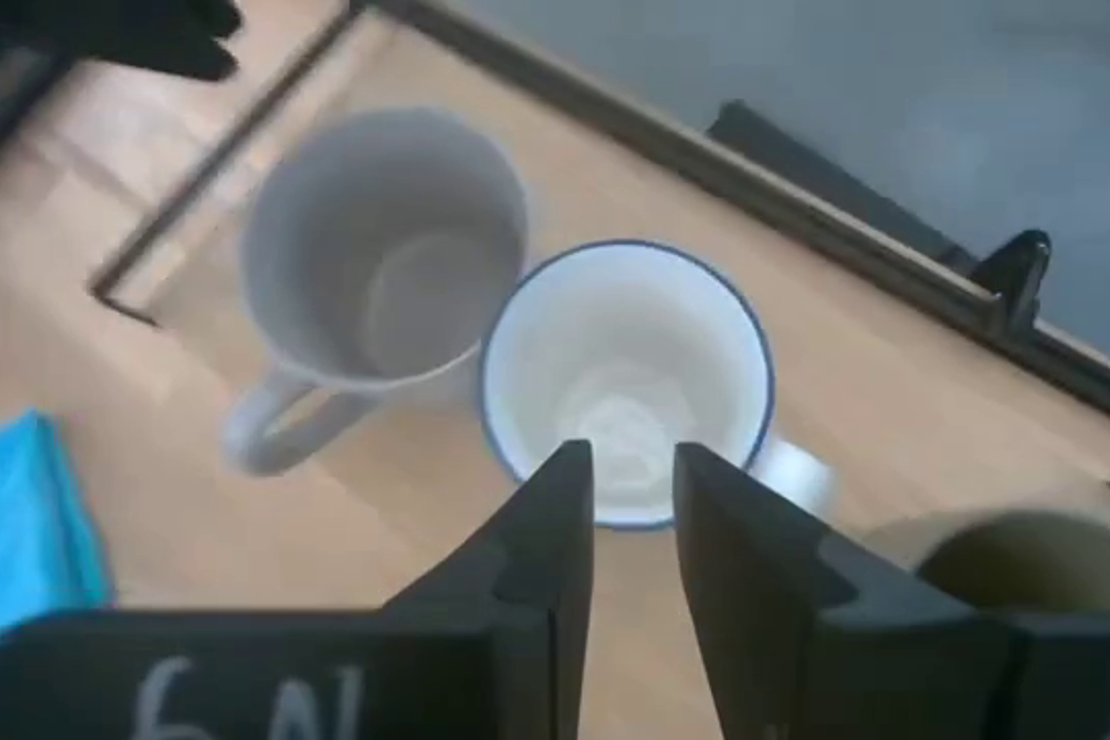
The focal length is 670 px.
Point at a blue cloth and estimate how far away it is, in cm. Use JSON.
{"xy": [11, 543], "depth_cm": 43.2}
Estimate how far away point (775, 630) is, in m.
0.066
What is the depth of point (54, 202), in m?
0.508
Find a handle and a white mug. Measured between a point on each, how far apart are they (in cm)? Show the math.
Handle: at (266, 449), depth ≈ 22.8 cm
White mug: at (627, 356), depth ≈ 22.2 cm
Gap in the image plane ≈ 12.7 cm
Depth gap = 22.8 - 22.2 = 0.6 cm
Total distance = √(gap in the image plane² + depth gap²) = √(12.7² + 0.6²) = 12.7 cm
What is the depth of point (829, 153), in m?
1.331
